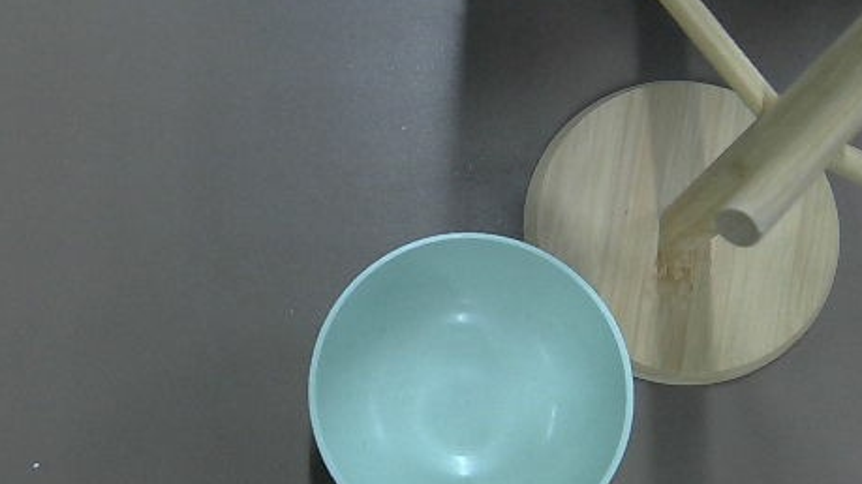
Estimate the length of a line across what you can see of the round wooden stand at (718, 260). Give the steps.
Actual size ≈ 14.7 cm
Edges: (592, 106), (788, 345)
Size in pixels = √((788 - 592)² + (345 - 106)²) = 309 px
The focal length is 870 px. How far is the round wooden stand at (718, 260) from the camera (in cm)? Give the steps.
Depth = focal length × actual size / size in pixels = 870 × 14.7 / 309 = 41.4 cm
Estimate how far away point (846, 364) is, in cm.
41.3
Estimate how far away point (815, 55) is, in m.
0.441
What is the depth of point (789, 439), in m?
0.407
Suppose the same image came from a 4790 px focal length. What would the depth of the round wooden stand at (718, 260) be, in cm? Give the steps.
Depth = focal length × actual size / size in pixels = 4790 × 14.7 / 309 = 227.9 cm
